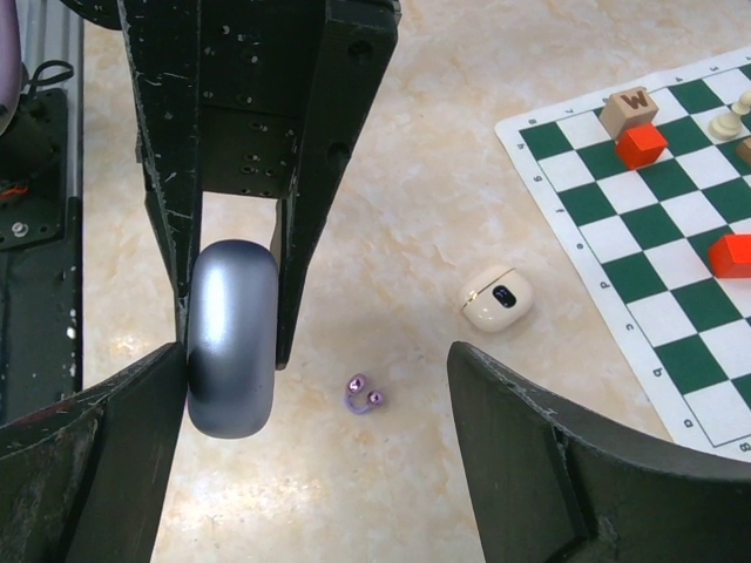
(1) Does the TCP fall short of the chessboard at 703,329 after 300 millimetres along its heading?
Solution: no
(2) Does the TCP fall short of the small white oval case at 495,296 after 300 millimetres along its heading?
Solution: no
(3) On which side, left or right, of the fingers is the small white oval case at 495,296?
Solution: I'm going with right.
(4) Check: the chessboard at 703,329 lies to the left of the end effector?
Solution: no
